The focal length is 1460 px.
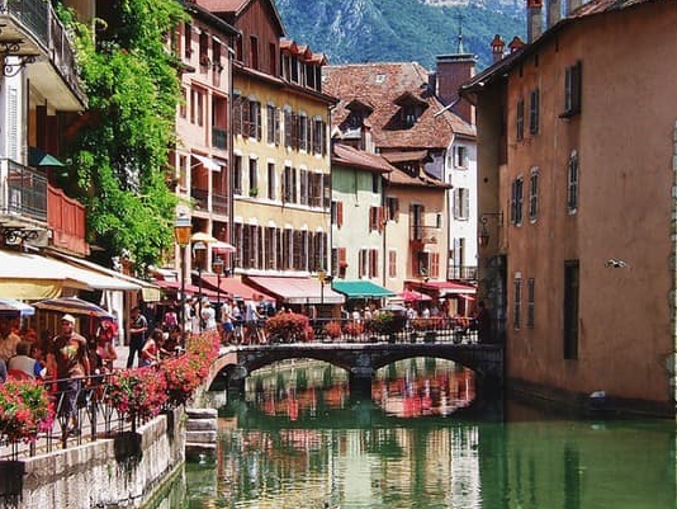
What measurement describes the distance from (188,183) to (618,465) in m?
30.5

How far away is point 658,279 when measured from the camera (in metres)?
37.7

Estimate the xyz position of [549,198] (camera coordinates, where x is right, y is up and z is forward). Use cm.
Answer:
(648, 171, 4507)

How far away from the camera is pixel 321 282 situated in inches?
2489

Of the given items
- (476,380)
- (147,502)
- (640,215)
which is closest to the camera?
(147,502)

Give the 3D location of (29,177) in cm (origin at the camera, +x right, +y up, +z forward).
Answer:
(-539, 135, 2545)

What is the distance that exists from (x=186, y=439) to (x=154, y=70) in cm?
1221

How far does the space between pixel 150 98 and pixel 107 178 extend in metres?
2.52

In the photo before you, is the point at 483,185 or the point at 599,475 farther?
the point at 483,185

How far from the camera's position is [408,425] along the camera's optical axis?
41.0m

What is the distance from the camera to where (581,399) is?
40.8 meters

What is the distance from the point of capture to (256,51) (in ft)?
218

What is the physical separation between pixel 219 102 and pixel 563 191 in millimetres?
22496

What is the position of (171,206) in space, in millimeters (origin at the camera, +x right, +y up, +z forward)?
(-4610, 1332, 40391)

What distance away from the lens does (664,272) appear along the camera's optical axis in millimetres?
37521

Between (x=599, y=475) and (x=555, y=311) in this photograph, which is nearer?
(x=599, y=475)

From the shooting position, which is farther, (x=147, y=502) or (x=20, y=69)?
(x=20, y=69)

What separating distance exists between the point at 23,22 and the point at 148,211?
520 inches

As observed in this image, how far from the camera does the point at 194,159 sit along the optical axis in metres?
58.5

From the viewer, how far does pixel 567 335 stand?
141 ft

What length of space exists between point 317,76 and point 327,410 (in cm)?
3106

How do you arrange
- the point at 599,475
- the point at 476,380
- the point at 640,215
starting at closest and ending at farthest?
the point at 599,475, the point at 640,215, the point at 476,380

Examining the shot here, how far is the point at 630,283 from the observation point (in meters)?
38.6
